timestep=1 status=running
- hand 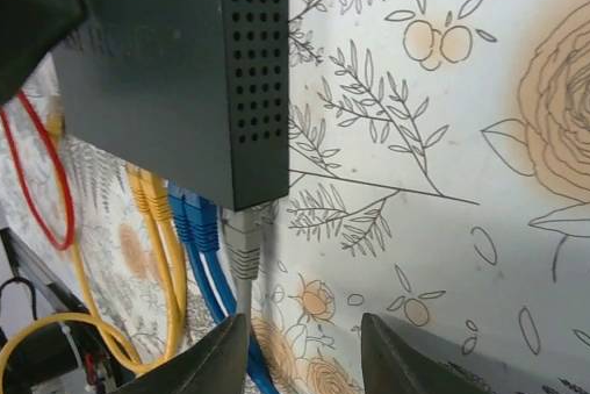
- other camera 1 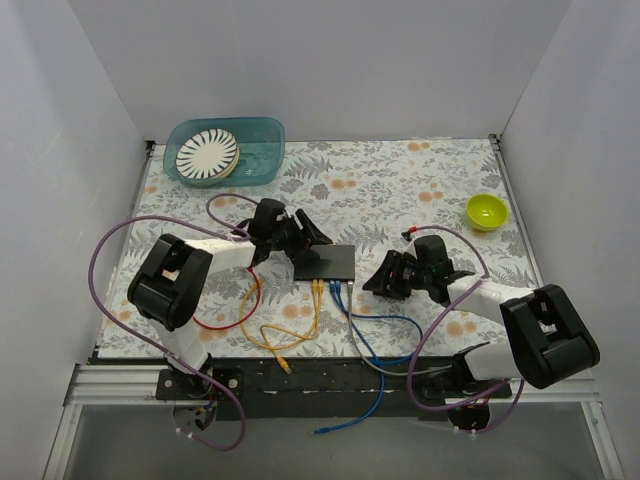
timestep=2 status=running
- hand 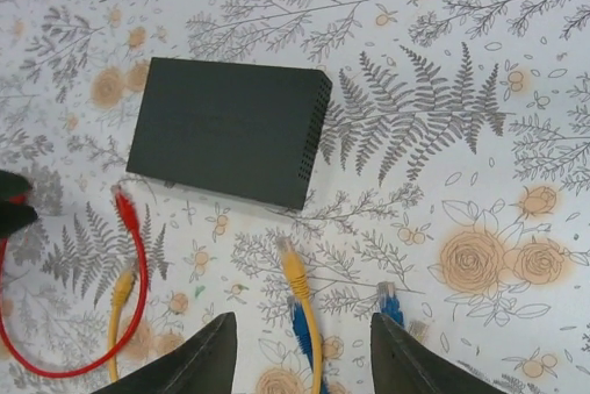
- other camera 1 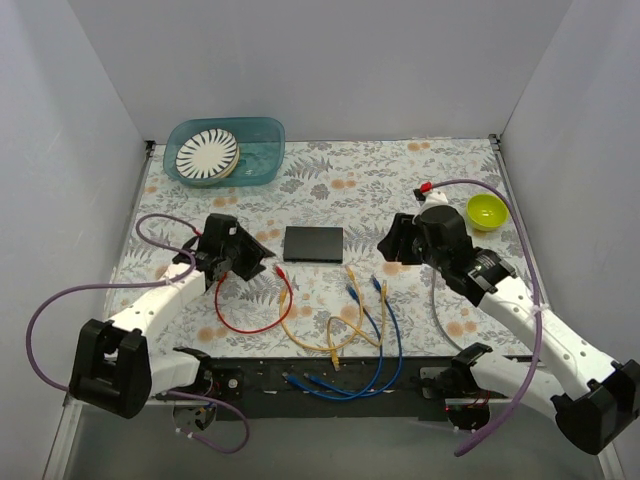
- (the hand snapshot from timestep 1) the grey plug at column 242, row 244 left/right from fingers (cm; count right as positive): -2.3
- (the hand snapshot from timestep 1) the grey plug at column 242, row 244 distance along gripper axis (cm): 3.6
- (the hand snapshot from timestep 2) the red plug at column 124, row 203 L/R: left
